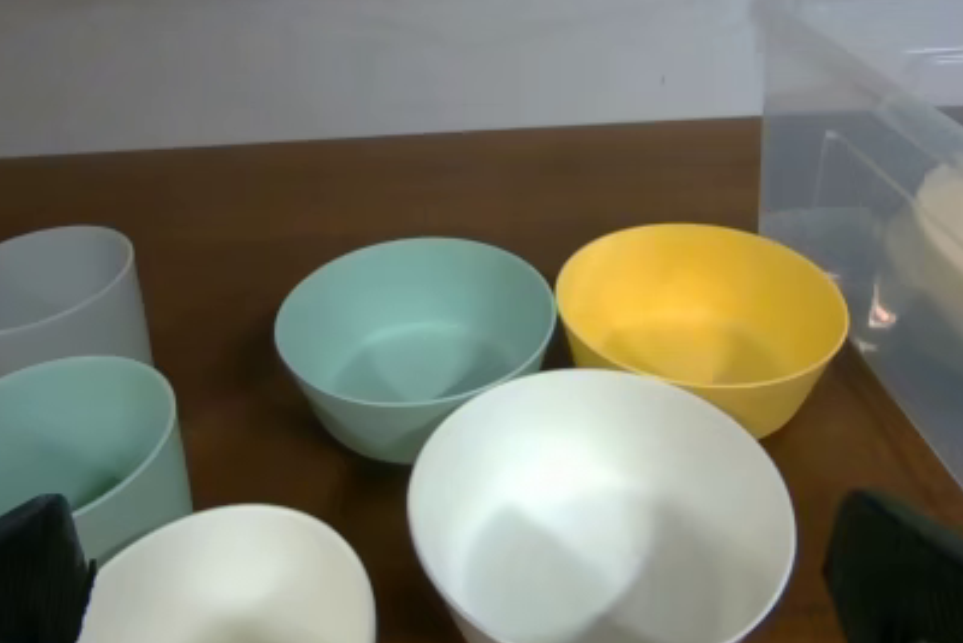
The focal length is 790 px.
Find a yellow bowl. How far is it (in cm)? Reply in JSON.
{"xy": [699, 307], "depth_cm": 38.9}
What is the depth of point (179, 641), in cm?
23.7
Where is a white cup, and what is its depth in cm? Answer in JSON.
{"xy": [37, 280], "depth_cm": 33.6}
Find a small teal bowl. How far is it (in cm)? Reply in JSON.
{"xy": [417, 323], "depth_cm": 39.3}
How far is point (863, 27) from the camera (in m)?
0.413
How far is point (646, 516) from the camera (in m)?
0.280
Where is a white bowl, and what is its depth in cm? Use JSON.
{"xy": [603, 511], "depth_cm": 28.4}
